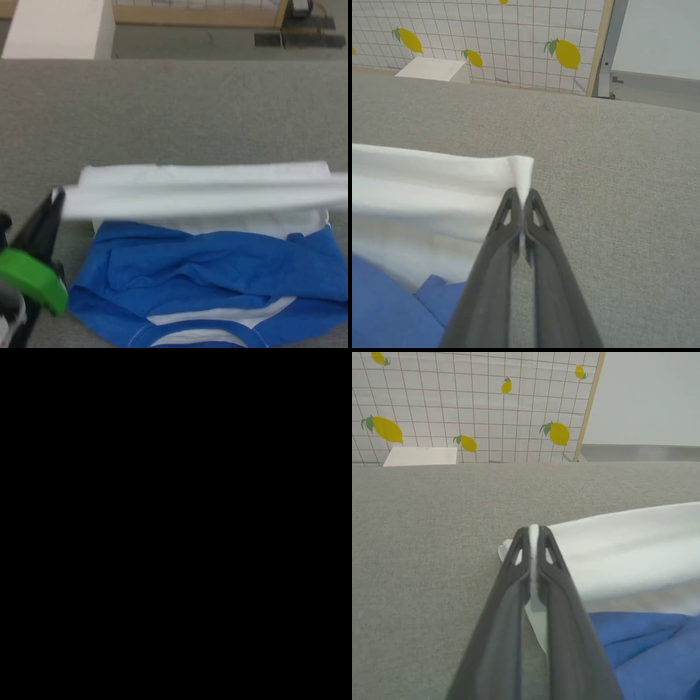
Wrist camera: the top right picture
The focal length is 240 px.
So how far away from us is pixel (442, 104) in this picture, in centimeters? Maybe 34.6 centimeters.
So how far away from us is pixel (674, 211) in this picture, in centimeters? Maybe 23.2 centimeters.
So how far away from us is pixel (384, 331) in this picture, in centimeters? Maybe 15.1 centimeters.
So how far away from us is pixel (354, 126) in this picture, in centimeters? Maybe 31.3 centimeters.
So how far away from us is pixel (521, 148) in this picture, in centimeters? Maybe 28.3 centimeters.
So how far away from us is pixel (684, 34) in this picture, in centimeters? Maybe 78.8 centimeters.
